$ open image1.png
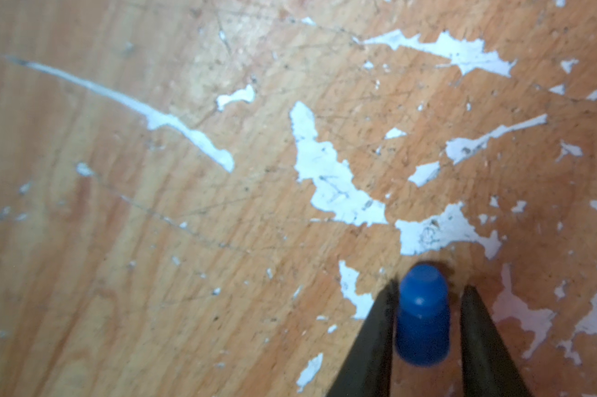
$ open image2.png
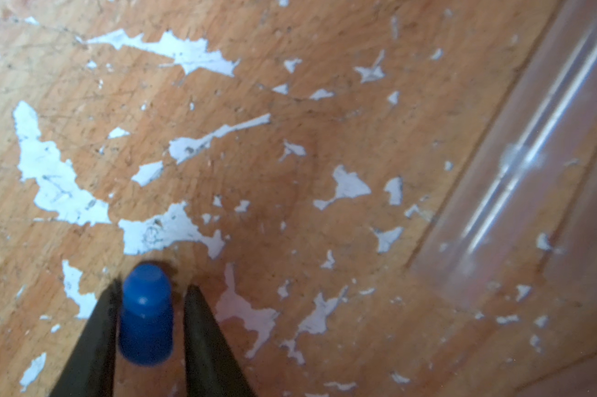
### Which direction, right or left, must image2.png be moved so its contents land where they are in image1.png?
right

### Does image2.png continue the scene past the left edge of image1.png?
no

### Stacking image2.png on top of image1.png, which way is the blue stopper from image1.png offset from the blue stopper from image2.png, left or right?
right

